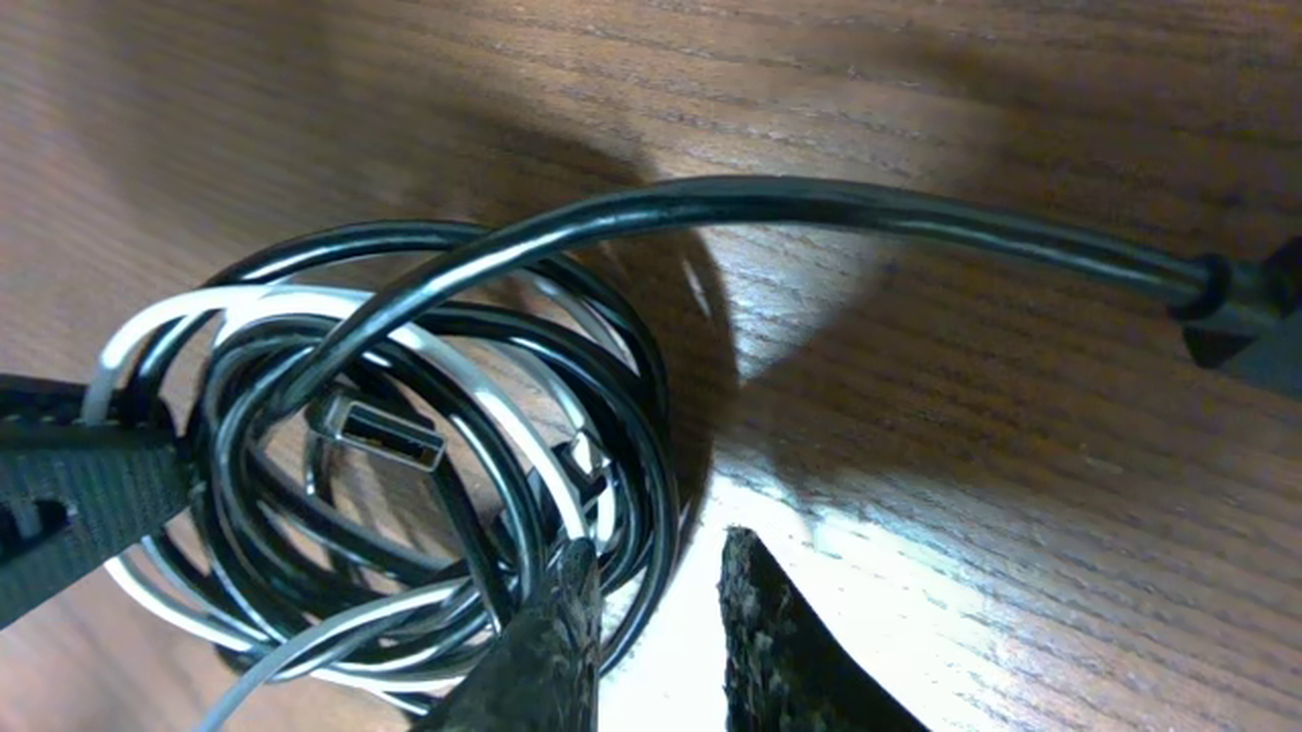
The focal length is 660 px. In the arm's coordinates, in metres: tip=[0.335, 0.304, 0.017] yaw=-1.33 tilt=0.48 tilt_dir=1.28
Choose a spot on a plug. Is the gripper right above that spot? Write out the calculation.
Plug: at (1241, 306)
Spot straight below the gripper: (675, 567)
Offset right in the picture ≈ 0.063 m
Offset up in the picture ≈ 0.046 m
Picture right, in the arm's axes = (cos(yaw), sin(yaw)) = (cos(-1.33), sin(-1.33)) = (0.238, -0.971)
Picture up, in the arm's axes = (-sin(yaw), cos(yaw)) = (0.971, 0.238)
Move = offset right × picture right + offset up × picture up = 0.063 × (0.238, -0.971) + 0.046 × (0.971, 0.238) = (0.060, -0.050) m
New position = tip + move = (0.335, 0.304) + (0.060, -0.050) = (0.395, 0.254) m
Length of the move = √(0.060² + (-0.050)²) = 0.078 m
Lined up (within 0.02 m)? 0.078 ≥ 0.02, so no
